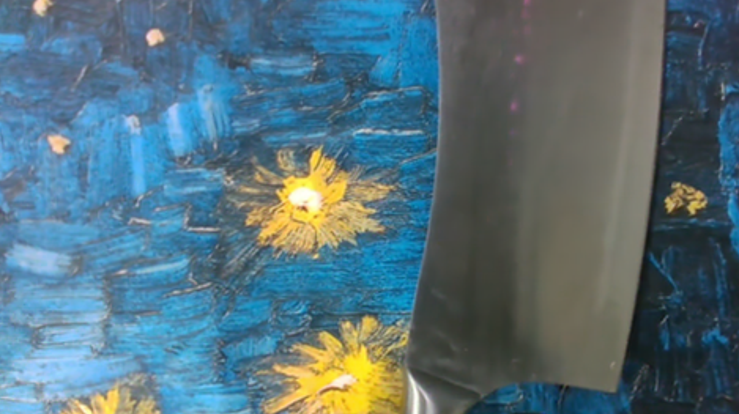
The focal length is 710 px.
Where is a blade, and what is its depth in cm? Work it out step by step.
Position in the image: (550, 35)
Endpoints: (434, 194), (648, 208)
Size in the image = √((648 - 434)² + (208 - 194)²) = 214 px
Real size ≈ 8.1 cm
Depth = focal length · real size / size in the image = 710 · 8.1 / 214 = 26.9 cm
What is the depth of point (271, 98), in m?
0.261
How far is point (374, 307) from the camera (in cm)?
26.7
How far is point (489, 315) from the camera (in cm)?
26.4
